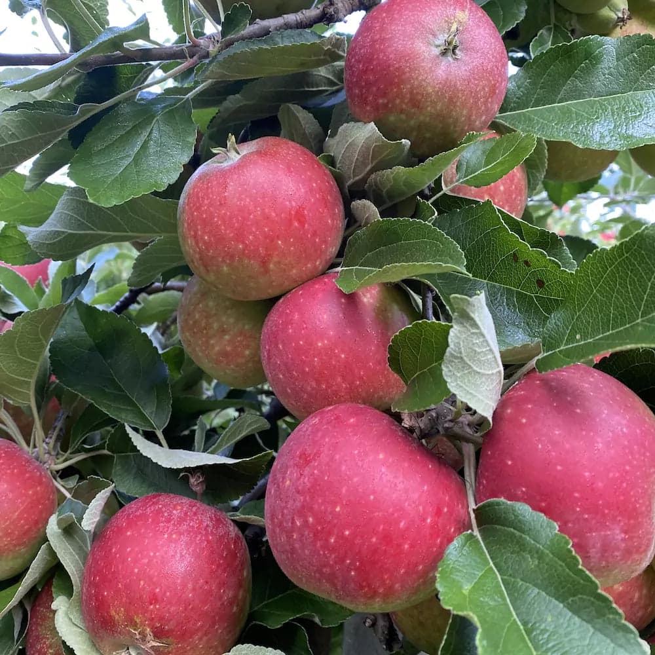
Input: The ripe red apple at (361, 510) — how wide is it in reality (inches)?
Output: 2.9 in.
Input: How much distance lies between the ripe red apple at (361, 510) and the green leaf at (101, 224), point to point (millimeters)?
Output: 200 mm.
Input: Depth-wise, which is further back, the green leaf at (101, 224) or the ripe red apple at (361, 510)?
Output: The green leaf.
